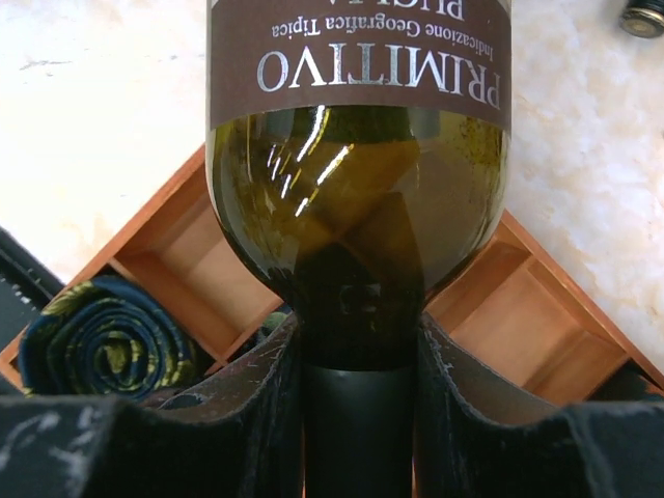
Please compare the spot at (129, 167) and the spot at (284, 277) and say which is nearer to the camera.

spot at (284, 277)

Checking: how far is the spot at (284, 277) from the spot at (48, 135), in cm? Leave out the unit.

26.8

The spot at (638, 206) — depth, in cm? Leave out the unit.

28.5

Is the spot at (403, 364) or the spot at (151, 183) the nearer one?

spot at (403, 364)

